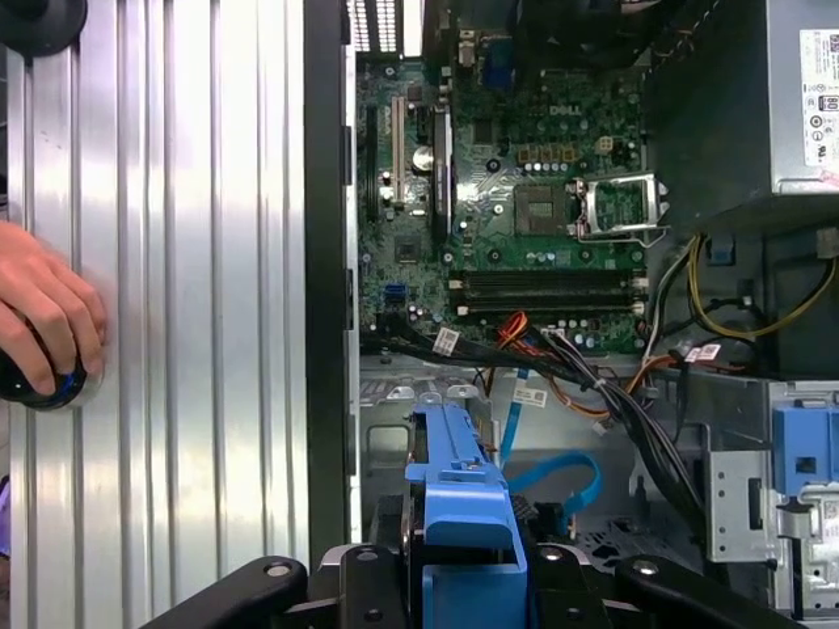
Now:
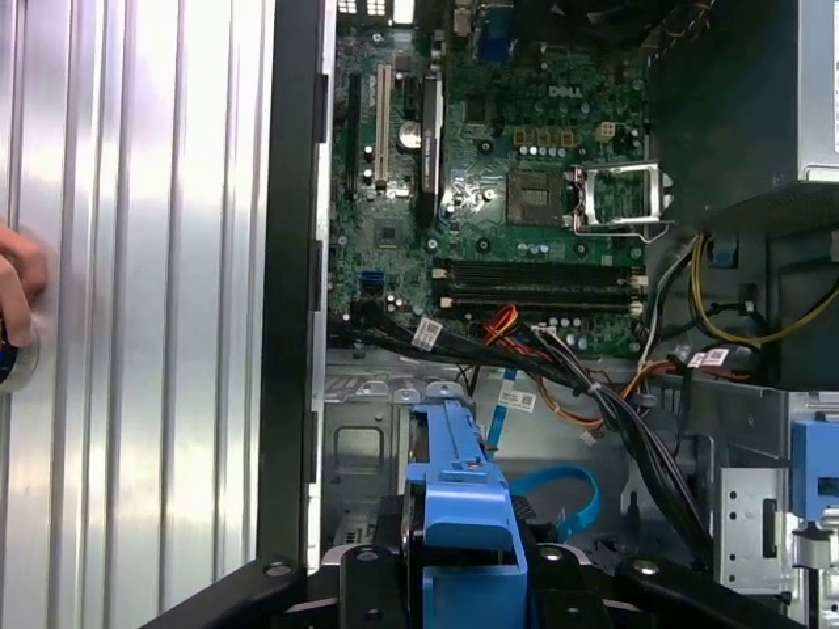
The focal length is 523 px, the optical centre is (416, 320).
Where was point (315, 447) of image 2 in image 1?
[354, 444]
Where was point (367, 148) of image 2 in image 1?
[385, 173]
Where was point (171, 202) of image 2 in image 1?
[212, 234]
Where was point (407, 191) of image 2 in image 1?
[422, 210]
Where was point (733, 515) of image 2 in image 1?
[722, 493]
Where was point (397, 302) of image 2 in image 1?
[419, 311]
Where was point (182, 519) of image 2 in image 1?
[235, 512]
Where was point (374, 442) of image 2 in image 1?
[402, 439]
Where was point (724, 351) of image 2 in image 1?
[716, 347]
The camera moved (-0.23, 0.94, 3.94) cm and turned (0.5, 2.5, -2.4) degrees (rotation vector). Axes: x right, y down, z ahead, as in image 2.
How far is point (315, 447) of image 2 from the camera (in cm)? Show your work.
Match in image 1: (354, 444)
Lens distortion: small
Corrected for the turn = (354, 444) rotated by (-0.5, -2.5, 2.4) degrees = (325, 446)
Shift in x = 325 - 315 = 10 px
Pixels from centre = 325 - 416 = -91 px
Depth = (focal length * move right - pixels from centre * move ahead) / shift = (523 * (-0.23) - (-91) * 3.94) / 10 = (-120.29 - (-358.54)) / 10 = 238.25 / 10 = 23.8 cm
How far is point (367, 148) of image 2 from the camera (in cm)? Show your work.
Match in image 1: (385, 173)
Lens distortion: small
Corrected for the turn = (385, 173) rotated by (-0.5, -2.5, 2.4) degrees = (368, 176)
Shift in y = 176 - 148 = 28 px
Pixels from centre = 176 - 320 = -144 px
Depth = (focal length * move down - pixels from centre * move ahead) / shift = (523 * 0.94 - (-144) * 3.94) / 28 = (491.62 - (-567.36)) / 28 = 1058.98 / 28 = 37.8 cm
